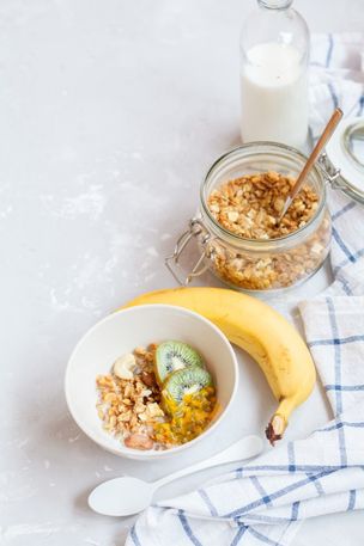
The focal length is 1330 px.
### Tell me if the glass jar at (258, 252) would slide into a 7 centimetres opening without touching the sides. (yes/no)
no

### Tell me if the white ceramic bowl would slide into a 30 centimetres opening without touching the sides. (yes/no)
yes

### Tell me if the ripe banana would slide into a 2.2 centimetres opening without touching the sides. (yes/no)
no

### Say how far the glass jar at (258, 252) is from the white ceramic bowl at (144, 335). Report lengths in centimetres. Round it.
Roughly 12 centimetres in a straight line.

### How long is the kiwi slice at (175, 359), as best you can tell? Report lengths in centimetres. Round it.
About 4 centimetres.

